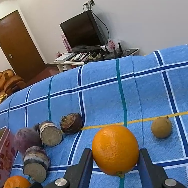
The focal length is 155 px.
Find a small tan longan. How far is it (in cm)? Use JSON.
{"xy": [161, 127], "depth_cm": 18.5}
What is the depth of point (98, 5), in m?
1.388
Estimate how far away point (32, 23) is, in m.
3.021
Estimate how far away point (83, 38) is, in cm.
175.8
